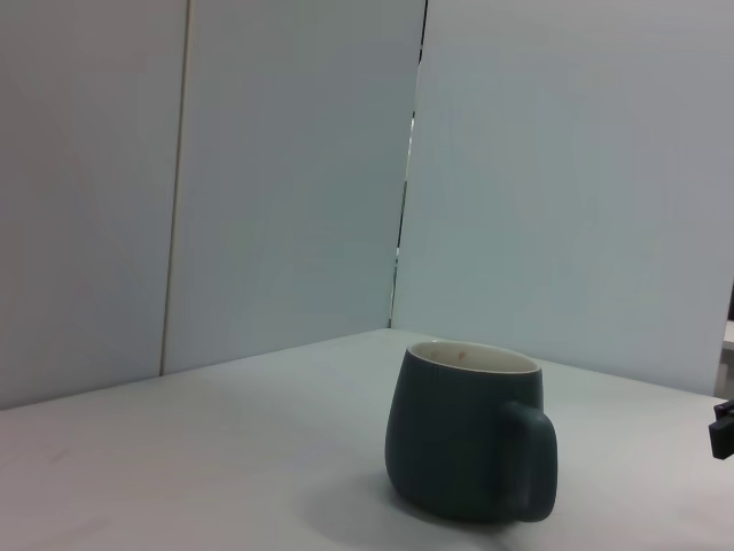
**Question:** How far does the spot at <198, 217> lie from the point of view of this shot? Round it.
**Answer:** around 61 cm

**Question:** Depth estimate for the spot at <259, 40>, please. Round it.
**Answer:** around 64 cm

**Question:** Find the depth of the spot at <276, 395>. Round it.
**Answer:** around 60 cm

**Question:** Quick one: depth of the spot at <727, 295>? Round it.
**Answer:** around 76 cm

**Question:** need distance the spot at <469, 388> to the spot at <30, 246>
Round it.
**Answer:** around 32 cm

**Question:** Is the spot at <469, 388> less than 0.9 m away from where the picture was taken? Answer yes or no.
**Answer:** yes

